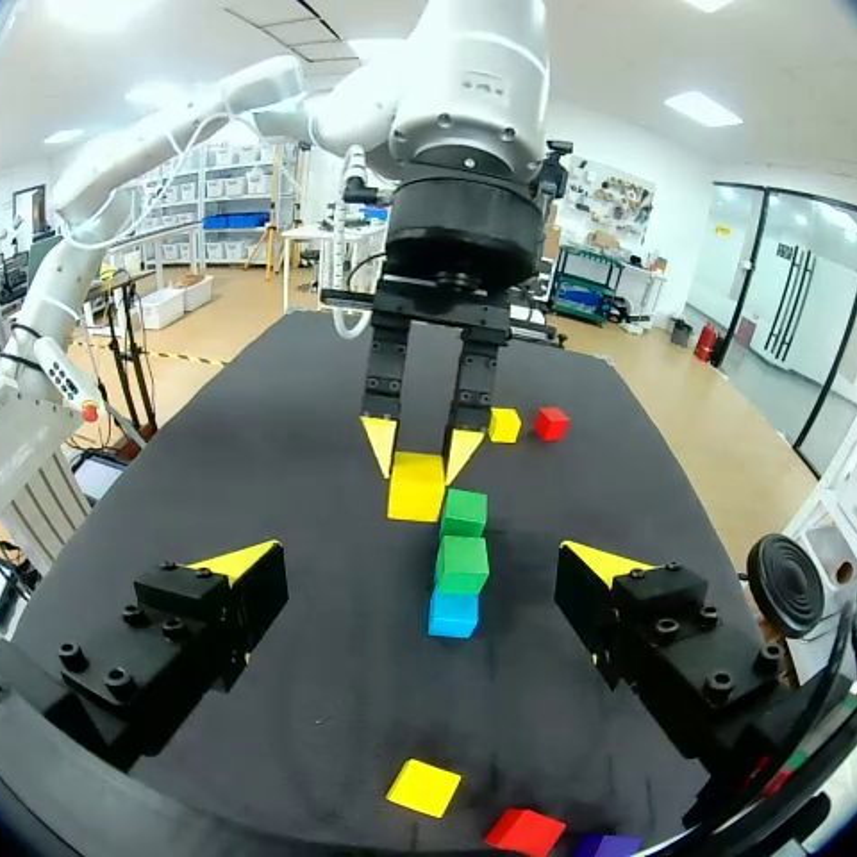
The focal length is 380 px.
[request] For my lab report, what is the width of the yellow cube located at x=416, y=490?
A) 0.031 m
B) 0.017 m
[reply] A) 0.031 m
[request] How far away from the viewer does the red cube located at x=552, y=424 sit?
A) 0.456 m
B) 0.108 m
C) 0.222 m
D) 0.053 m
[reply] A) 0.456 m
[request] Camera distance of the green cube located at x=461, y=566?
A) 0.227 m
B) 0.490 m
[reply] A) 0.227 m
